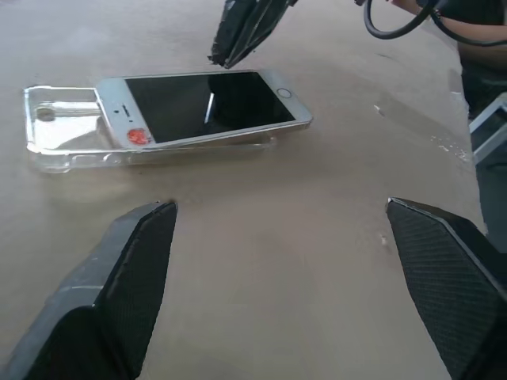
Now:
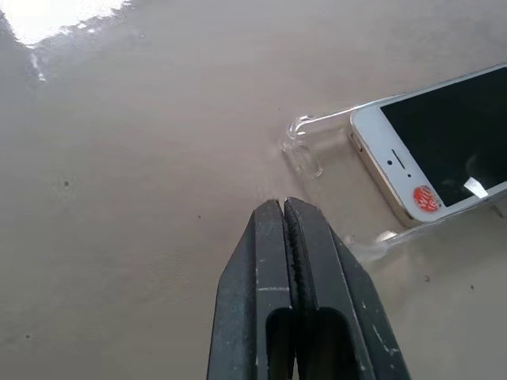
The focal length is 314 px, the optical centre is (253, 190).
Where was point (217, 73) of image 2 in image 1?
out of view
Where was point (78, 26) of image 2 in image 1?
out of view
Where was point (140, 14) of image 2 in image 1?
out of view
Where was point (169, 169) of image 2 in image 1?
out of view
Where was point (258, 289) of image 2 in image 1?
out of view
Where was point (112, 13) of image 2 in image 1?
out of view
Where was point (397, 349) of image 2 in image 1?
on the gripper
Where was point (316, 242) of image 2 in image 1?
on the gripper
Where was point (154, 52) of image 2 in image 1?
out of view
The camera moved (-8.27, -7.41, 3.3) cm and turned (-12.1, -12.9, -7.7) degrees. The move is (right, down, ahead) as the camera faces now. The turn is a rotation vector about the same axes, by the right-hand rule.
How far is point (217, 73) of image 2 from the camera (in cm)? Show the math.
Same point in image 1: out of view, so can't triangulate
Estimated depth ≈ 14.2 cm
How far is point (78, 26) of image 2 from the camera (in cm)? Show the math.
Same point in image 1: out of view, so can't triangulate
Estimated depth ≈ 14.4 cm
